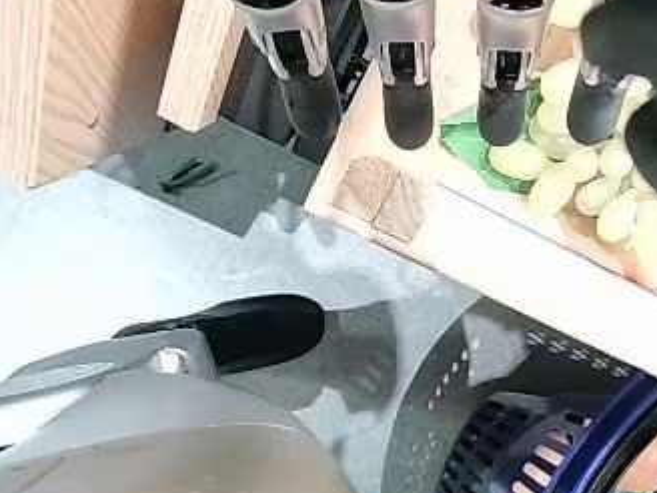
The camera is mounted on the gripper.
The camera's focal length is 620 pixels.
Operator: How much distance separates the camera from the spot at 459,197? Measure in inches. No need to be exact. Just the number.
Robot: 10
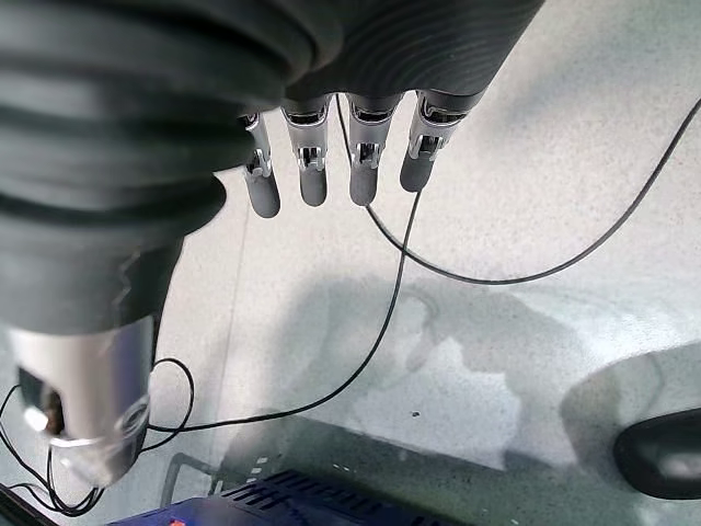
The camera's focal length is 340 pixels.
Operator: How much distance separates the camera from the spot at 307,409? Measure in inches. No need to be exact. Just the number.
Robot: 20
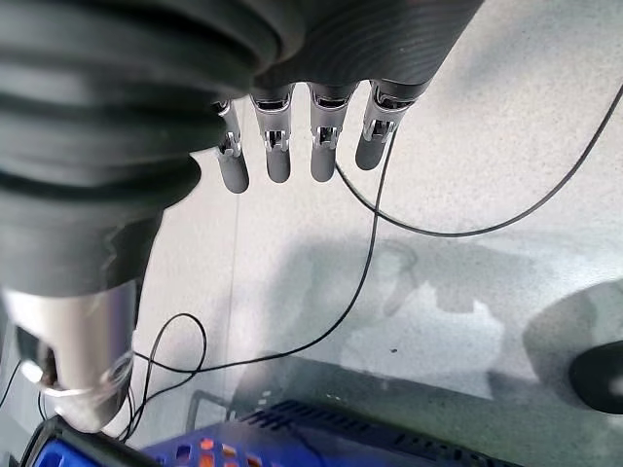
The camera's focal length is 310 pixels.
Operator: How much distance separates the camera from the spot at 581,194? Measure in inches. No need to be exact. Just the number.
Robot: 15
